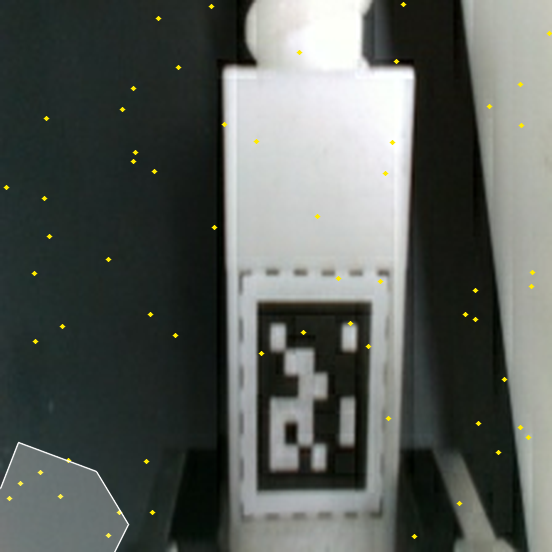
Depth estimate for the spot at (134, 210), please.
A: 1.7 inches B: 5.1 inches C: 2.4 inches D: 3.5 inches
D
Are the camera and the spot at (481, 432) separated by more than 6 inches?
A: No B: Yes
A
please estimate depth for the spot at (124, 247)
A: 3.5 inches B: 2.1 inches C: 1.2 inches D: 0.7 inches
A
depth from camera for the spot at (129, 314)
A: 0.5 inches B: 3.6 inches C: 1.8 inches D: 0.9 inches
B
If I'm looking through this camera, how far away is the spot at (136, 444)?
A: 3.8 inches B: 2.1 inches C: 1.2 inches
A
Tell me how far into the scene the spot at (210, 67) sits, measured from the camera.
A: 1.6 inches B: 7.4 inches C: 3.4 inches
C
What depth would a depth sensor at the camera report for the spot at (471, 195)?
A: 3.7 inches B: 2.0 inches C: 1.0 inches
A
